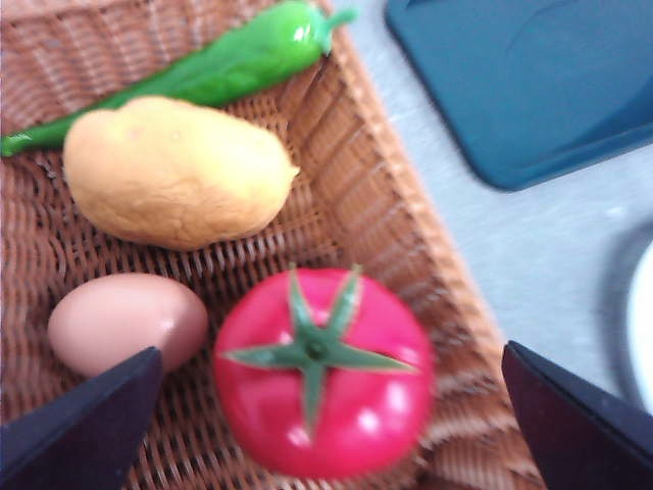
Of the two objects the tomato at (x=324, y=373) and the egg, the closer one to the fingertips is the tomato.
Out of the potato and the long green pepper, the one positioned closer to the gripper's fingertips is the potato.
